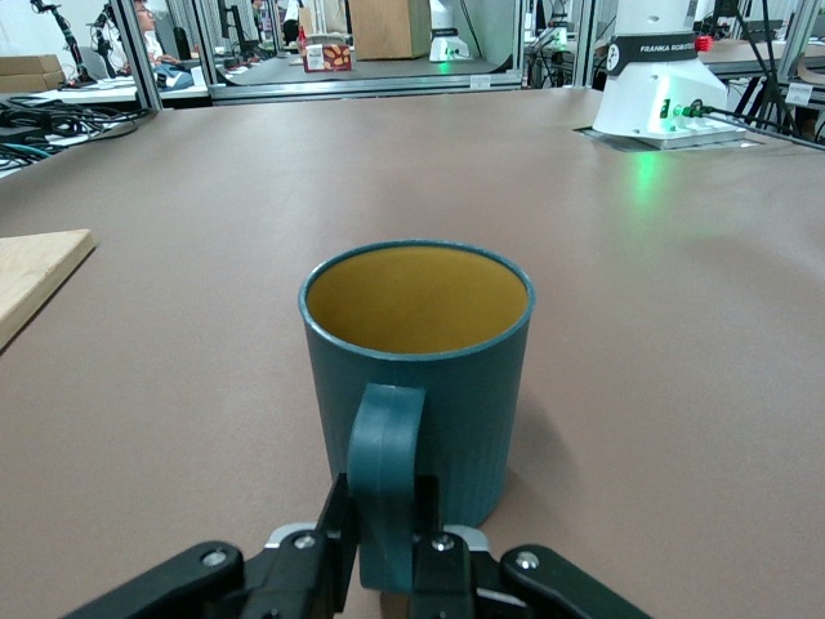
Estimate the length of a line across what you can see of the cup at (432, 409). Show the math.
Actual size: about 7.1 cm
Endpoints: (324, 430), (516, 394)
Apparent size = sqrt((516 - 324)^2 + (430 - 394)^2) = 195 px
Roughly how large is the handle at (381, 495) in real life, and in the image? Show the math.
Actual size: about 6.3 cm
Endpoints: (375, 588), (389, 386)
Apparent size = sqrt((389 - 375)^2 + (588 - 386)^2) = 202 px
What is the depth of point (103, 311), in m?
0.374
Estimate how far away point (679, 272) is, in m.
0.393
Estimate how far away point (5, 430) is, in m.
0.263
